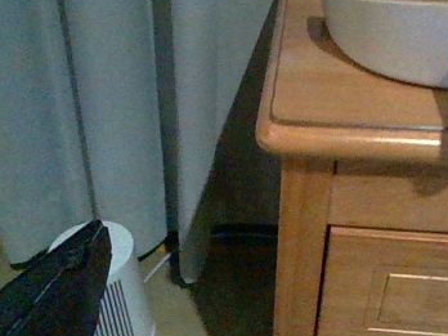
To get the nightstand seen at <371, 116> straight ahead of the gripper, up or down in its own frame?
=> Down.
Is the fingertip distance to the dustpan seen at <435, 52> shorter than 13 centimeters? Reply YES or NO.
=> NO.
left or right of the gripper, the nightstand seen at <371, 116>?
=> Right.
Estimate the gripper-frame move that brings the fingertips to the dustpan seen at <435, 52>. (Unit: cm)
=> 10.3 centimeters to the right, 5.2 centimeters down and 24.3 centimeters forward.
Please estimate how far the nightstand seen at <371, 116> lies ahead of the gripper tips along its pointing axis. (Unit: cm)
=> Roughly 21.5 centimeters.
